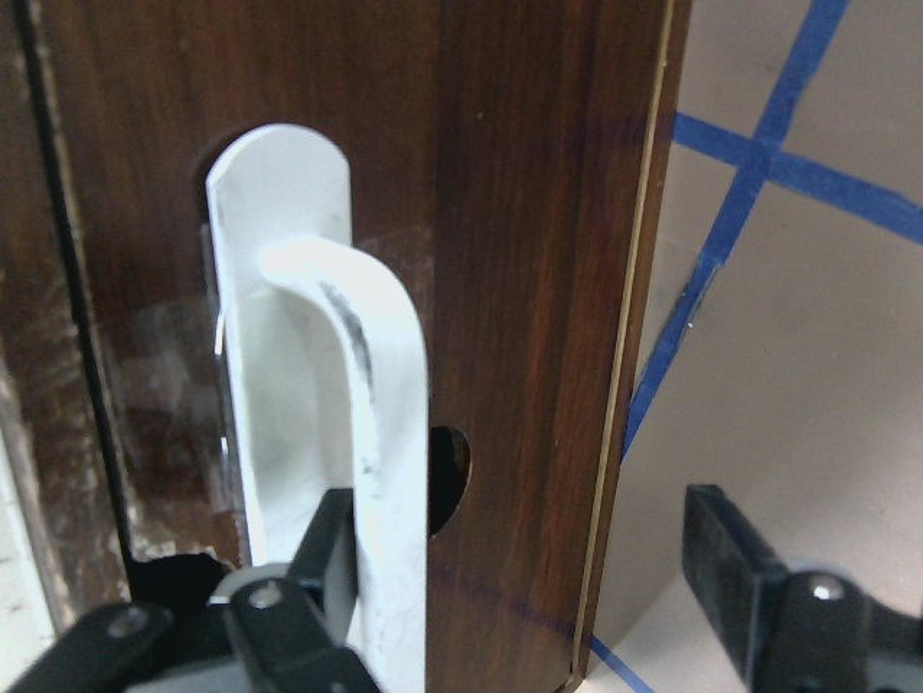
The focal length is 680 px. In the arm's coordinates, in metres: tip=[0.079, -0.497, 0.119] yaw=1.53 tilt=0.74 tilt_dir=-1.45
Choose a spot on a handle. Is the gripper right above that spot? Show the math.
Handle: at (380, 432)
Going straight down, the gripper lands at: (521, 508)
Offset right in the picture ≈ 0.003 m
Offset up in the picture ≈ 0.036 m
Picture right, in the arm's axes = (cos(yaw), sin(yaw)) = (cos(1.53), sin(1.53)) = (0.041, 0.999)
Picture up, in the arm's axes = (-sin(yaw), cos(yaw)) = (-0.999, 0.041)
Move = offset right * picture right + offset up * picture up = 0.003 * (0.041, 0.999) + 0.036 * (-0.999, 0.041) = (-0.036, 0.004) m
Target = tip + move = (0.079, -0.497) + (-0.036, 0.004) = (0.043, -0.493) m
Distance to move = sqrt((-0.036)^2 + 0.004^2) = 0.036 m
Lined up (within 0.02 m)? 0.036 >= 0.02, so no
